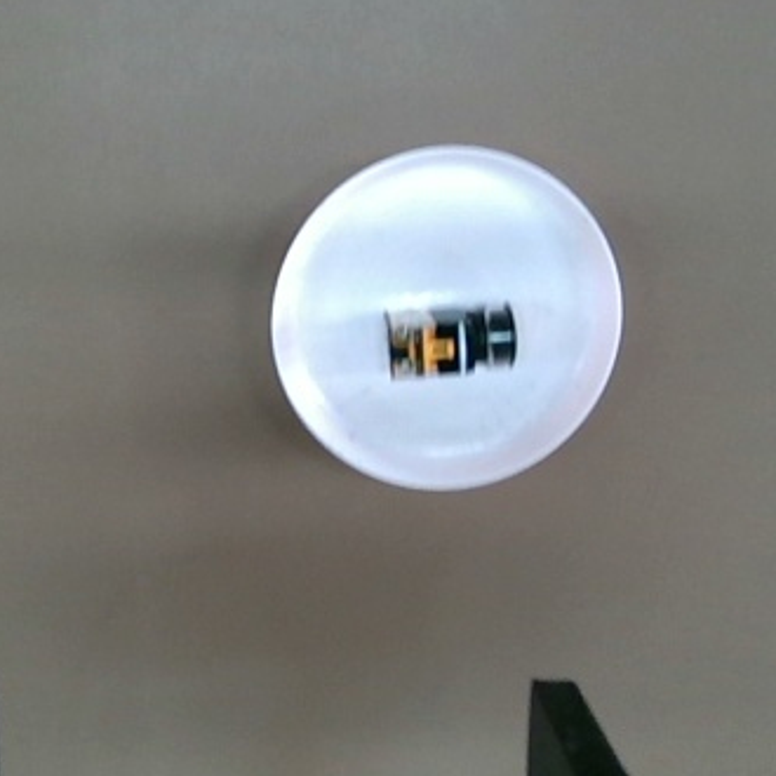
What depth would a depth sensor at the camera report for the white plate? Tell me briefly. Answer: Roughly 48.1 centimetres from the viewpoint.
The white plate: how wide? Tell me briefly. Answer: Looks like 18.3 centimetres.
